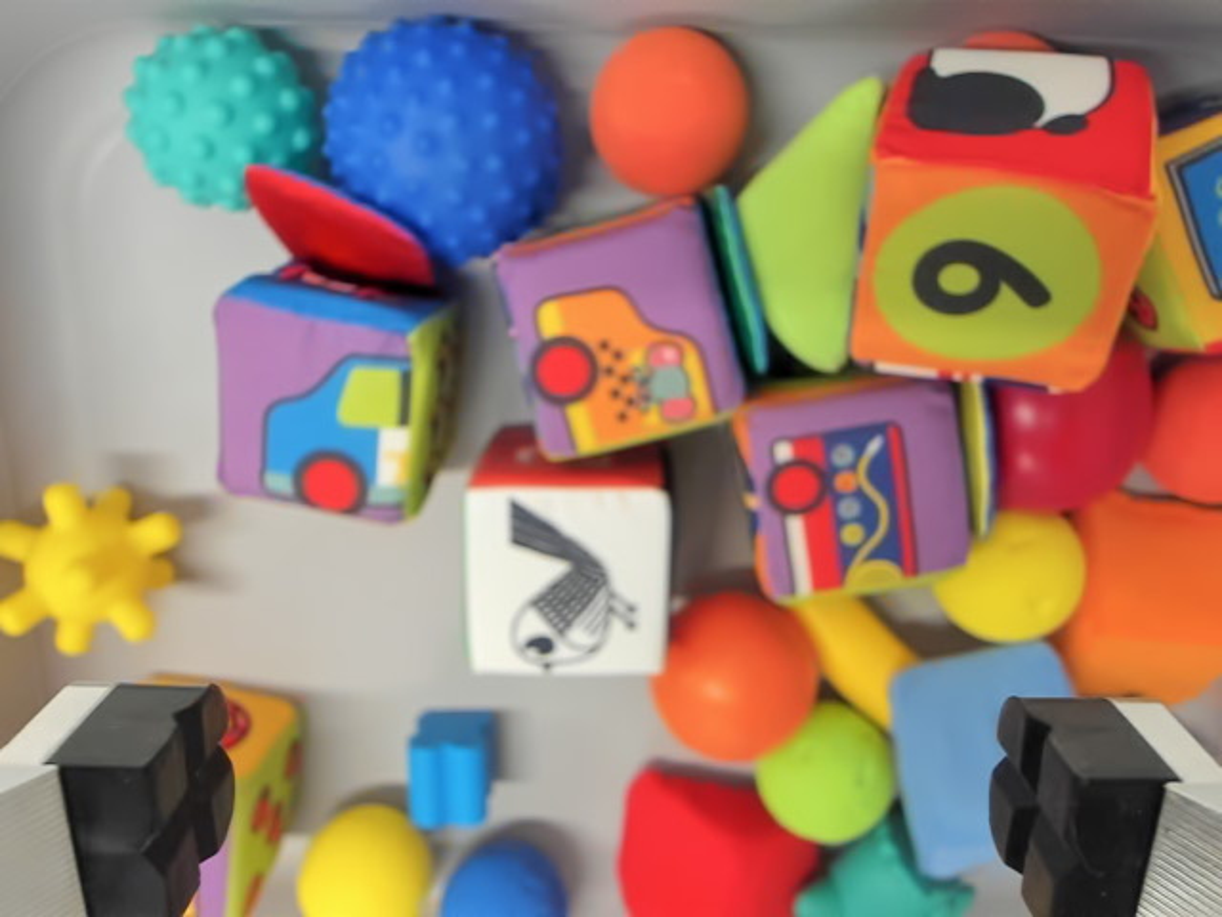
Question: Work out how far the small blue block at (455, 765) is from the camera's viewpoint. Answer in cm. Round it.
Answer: I'd say 44 cm.

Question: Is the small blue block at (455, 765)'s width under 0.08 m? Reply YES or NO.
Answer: YES.

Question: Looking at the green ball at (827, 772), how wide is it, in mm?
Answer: Looks like 58 mm.

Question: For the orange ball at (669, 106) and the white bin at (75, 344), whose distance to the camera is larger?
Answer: The white bin, it's more distant.

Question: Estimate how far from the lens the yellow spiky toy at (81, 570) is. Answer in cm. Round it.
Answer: Estimated at 40 cm.

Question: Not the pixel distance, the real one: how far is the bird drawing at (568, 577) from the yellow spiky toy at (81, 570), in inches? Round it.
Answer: Roughly 8 in.

